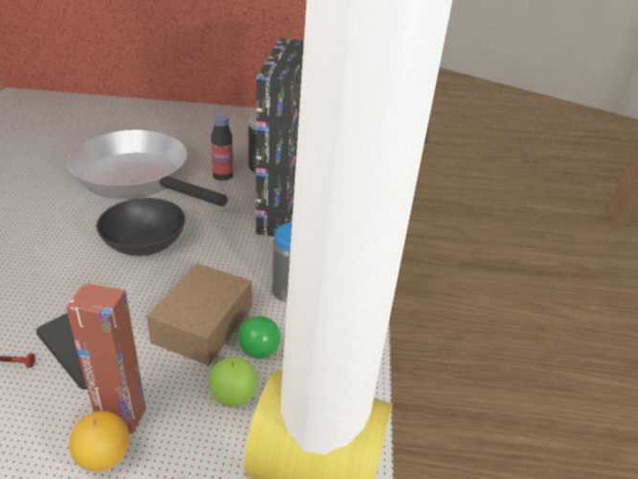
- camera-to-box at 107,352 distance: 58.4 centimetres
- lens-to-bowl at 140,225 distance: 99.6 centimetres
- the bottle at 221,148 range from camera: 111.4 centimetres
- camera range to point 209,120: 139.0 centimetres
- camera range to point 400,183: 29.8 centimetres
